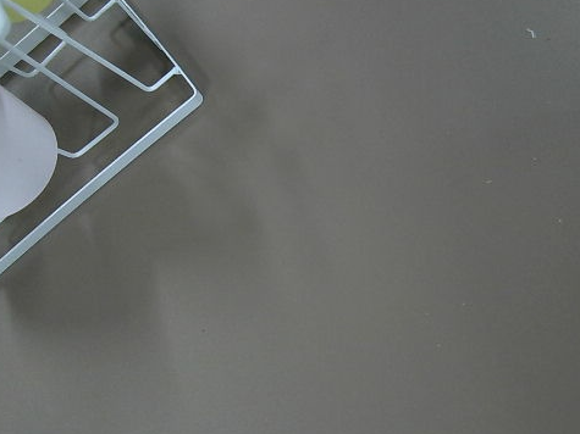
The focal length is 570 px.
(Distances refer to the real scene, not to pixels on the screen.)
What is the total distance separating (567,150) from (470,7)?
0.12 meters

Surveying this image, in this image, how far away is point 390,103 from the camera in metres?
0.39

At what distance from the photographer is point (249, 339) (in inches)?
14.91

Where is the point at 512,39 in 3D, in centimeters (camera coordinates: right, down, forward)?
(14.9, -11.9, 37.8)

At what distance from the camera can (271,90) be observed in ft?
1.32

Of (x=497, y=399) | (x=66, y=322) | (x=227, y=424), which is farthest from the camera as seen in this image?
(x=66, y=322)

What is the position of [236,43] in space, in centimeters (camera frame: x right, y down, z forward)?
(-3.9, -12.7, 41.4)

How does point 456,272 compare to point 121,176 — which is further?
point 121,176

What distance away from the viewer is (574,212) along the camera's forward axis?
0.35 meters

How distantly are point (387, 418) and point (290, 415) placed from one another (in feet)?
0.20

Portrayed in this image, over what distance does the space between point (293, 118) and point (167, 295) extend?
0.495 ft

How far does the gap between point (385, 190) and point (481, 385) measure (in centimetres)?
13.7

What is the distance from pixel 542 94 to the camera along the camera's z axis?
0.37 m

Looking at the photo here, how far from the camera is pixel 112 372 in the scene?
0.39 m

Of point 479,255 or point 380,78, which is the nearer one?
point 479,255

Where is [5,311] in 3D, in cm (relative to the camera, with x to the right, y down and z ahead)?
(-20.6, 6.9, 41.4)

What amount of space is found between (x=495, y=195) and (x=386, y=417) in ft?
0.52

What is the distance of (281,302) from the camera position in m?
0.38

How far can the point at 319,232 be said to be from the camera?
0.38 metres

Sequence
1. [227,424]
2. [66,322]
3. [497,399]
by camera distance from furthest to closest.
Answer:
[66,322] → [227,424] → [497,399]

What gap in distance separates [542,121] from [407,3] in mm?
123

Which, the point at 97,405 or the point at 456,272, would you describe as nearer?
the point at 456,272

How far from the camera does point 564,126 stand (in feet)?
1.19
